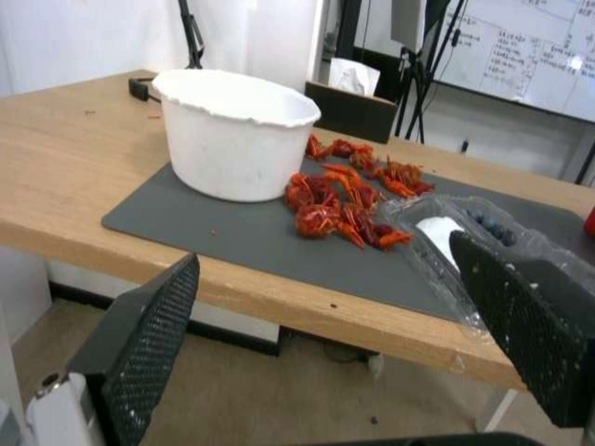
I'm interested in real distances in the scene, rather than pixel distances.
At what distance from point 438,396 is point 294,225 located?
1.168 meters

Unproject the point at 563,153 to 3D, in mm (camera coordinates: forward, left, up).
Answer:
(2818, -2511, 506)

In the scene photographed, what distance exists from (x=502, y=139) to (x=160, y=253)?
10.918 feet

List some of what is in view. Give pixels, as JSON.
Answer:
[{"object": "takeout container", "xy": [490, 223]}]

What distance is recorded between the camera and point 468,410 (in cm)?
122.1

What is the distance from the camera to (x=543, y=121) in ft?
8.936

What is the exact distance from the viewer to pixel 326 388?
3.836 ft

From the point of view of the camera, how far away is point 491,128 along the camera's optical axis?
2.790 m

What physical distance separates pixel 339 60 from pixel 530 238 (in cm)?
53.2

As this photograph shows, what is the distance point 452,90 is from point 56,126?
2.961 metres

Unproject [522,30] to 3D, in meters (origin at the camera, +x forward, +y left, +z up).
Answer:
(2.260, -1.703, 1.110)

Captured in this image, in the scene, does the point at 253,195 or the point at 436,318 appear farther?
the point at 253,195

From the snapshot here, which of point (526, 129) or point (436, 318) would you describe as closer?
point (436, 318)

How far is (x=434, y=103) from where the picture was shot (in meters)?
2.756

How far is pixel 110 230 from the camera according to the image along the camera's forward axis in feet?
1.006

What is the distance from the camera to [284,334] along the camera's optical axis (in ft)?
4.249

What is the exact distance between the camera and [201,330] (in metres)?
1.225

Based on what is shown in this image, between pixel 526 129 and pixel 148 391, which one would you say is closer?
pixel 148 391
